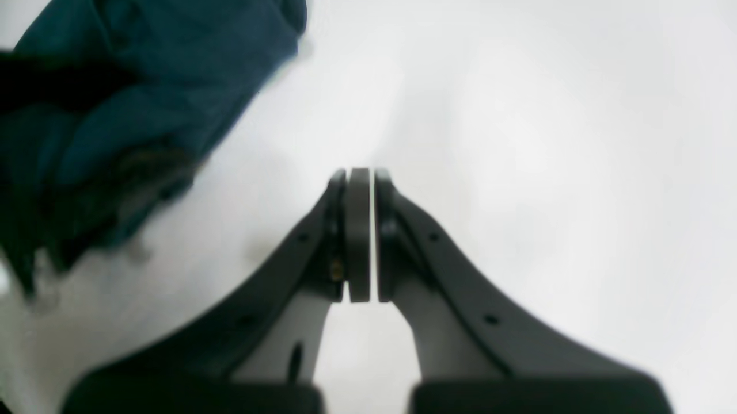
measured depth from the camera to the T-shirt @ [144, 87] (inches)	6
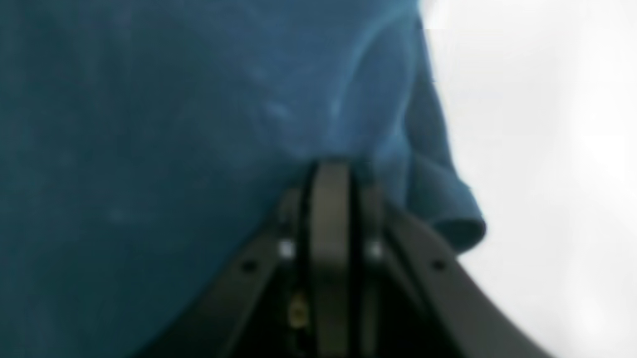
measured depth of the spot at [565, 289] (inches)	5
